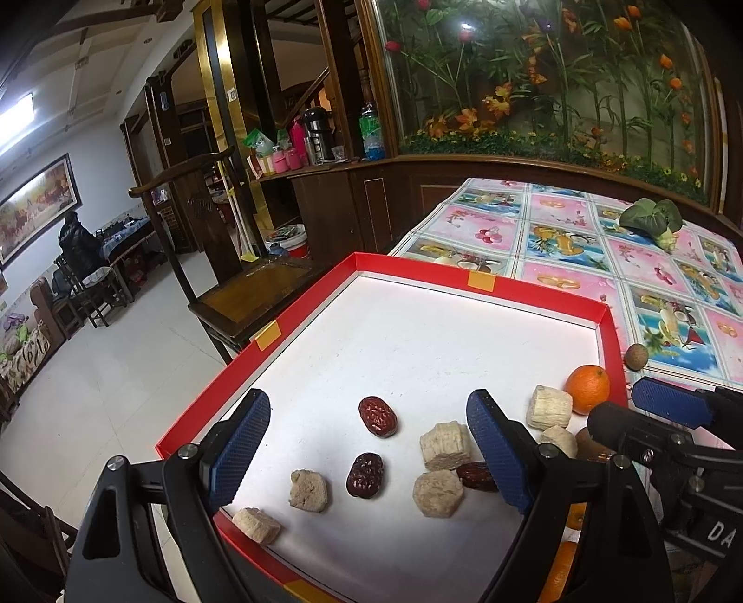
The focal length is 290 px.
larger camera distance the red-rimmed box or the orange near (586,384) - The red-rimmed box
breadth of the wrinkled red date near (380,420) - 2 centimetres
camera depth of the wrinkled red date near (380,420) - 16 centimetres
